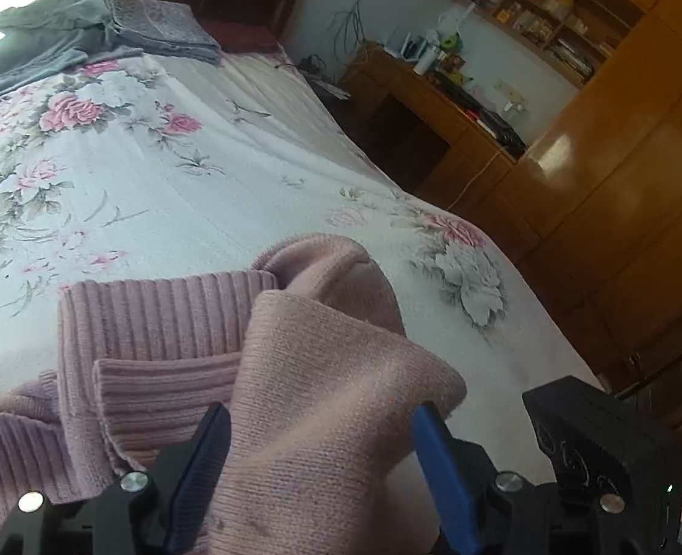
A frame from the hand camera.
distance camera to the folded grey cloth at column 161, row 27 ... 93.7 cm
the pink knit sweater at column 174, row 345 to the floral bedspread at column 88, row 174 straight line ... 50.5 cm
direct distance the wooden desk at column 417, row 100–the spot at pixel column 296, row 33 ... 78.1 cm
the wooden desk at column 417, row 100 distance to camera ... 198.2 cm
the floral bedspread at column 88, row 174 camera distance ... 49.1 cm
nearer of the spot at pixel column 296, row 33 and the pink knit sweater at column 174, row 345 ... the pink knit sweater at column 174, row 345
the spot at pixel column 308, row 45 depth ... 184.6 cm
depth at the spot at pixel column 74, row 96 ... 58.6 cm
